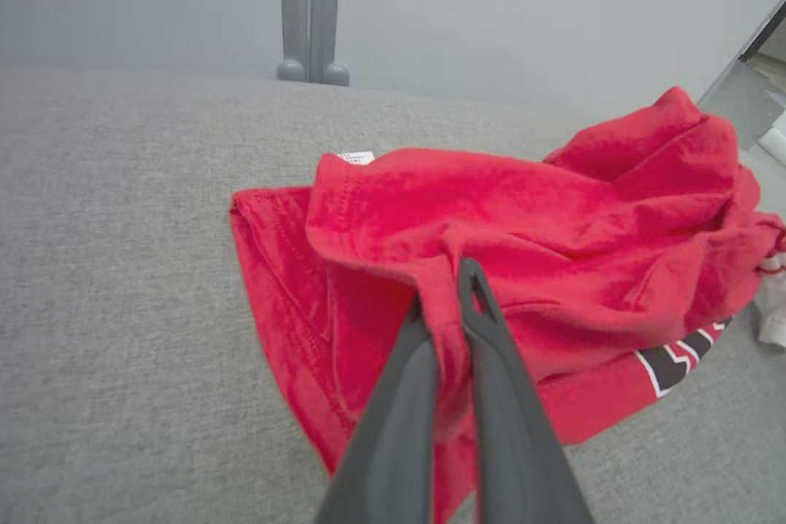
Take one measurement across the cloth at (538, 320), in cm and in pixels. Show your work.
Physical size ≈ 14.6 cm
Opposite edges: (449, 151), (598, 431)
Size in pixels = sqrt((598 - 449)^2 + (431 - 151)^2) = 317 px
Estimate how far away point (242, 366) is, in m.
0.13
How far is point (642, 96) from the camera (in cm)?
85.3
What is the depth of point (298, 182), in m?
0.19
